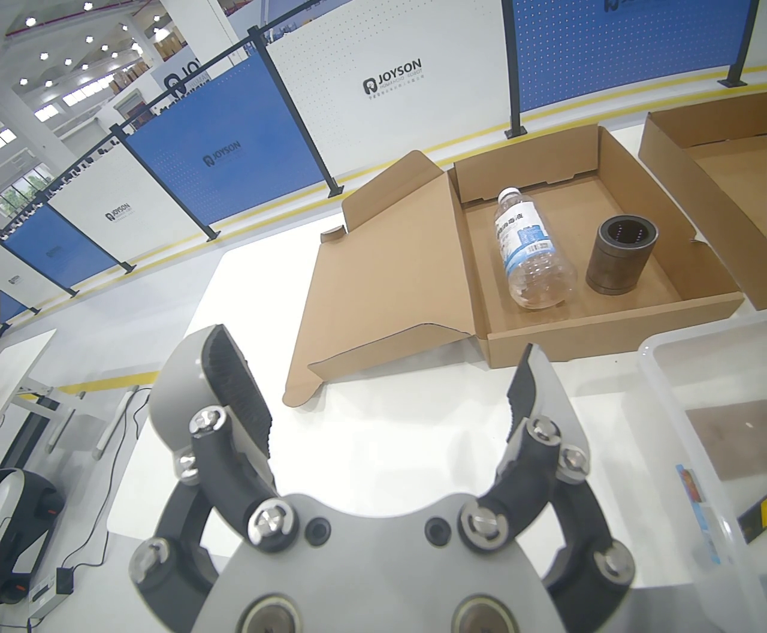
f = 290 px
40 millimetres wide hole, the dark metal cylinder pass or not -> No.
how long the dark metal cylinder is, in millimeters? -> ~83 millimetres.
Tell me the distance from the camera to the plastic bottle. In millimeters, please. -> ~301 millimetres.
